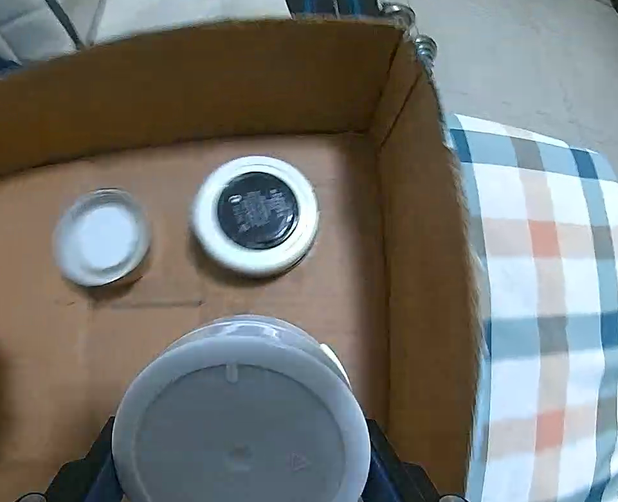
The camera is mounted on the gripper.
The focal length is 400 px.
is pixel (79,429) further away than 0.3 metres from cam no
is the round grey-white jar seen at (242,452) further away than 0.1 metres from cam no
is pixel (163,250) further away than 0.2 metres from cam yes
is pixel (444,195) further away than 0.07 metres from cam yes
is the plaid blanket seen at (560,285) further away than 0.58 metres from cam no
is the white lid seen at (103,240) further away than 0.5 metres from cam no
